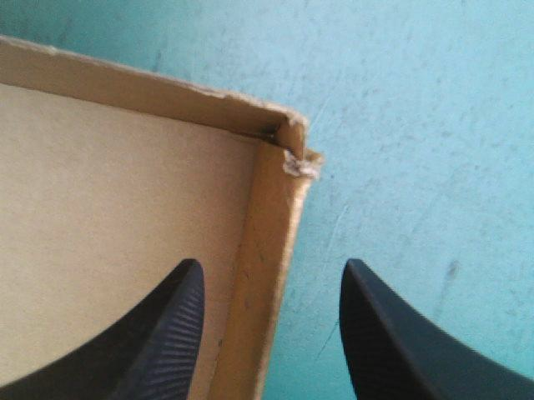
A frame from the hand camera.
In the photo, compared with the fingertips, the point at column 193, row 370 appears lower.
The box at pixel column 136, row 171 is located 0.127 m from the end effector's fingertips.
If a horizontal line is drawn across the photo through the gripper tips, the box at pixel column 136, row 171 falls above it.
